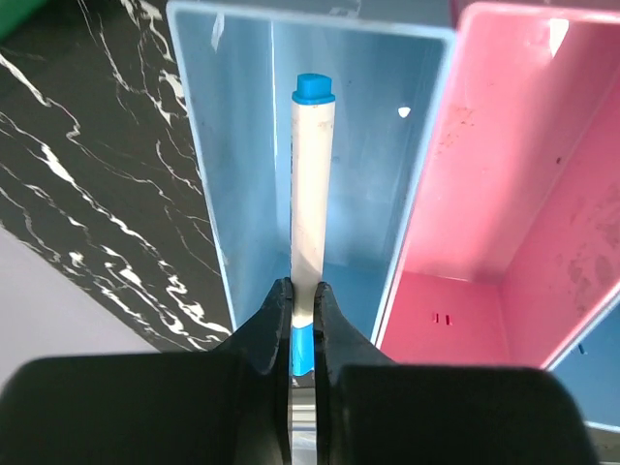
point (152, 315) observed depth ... 36.3 cm
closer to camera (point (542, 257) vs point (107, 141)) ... point (542, 257)
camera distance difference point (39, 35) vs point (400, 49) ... 3.1 cm
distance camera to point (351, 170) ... 20.1 cm
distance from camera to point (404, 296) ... 22.5 cm
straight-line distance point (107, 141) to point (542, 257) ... 24.9 cm
